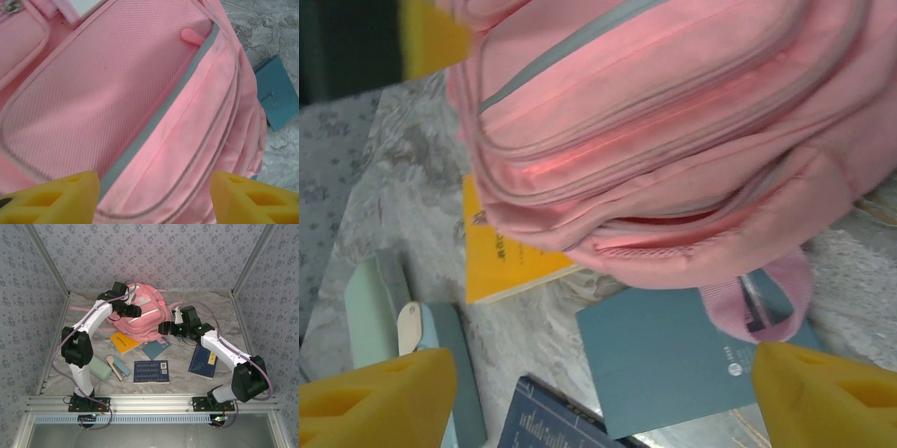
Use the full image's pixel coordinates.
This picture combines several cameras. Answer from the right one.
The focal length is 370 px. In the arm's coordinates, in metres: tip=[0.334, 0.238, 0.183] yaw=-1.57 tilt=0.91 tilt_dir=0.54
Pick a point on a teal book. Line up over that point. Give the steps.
Teal book: pixel (691, 360)
Going straight down, the gripper lands at: (742, 344)
Offset right in the picture: about -0.031 m
Offset up in the picture: about -0.010 m
Picture right, in the arm's axes = (cos(yaw), sin(yaw)) = (cos(-1.57), sin(-1.57)) = (0.001, -1.000)
Picture up, in the arm's axes = (-sin(yaw), cos(yaw)) = (1.000, 0.001)
Move = offset right * picture right + offset up * picture up = -0.031 * (0.001, -1.000) + (-0.010) * (1.000, 0.001) = (-0.010, 0.031) m
New position = tip + move = (0.334, 0.238) + (-0.010, 0.031) = (0.324, 0.269) m
Length of the move = sqrt((-0.010)^2 + 0.031^2) = 0.033 m
Lined up before the move (within 0.02 m)? 0.033 >= 0.02, so no
